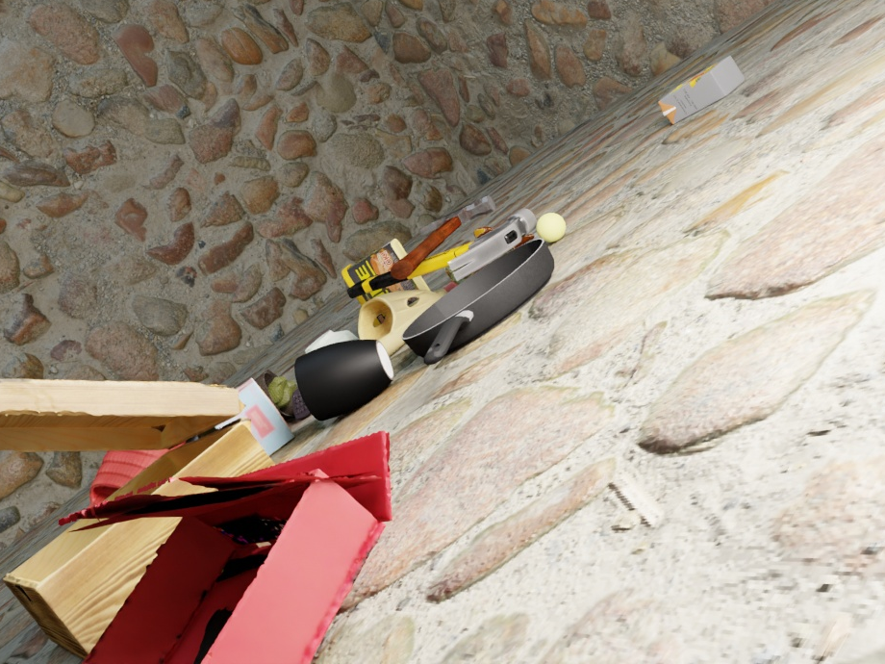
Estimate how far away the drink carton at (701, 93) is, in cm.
148.8
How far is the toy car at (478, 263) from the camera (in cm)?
130.3
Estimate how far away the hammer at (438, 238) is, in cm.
126.9
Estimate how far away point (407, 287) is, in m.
1.443
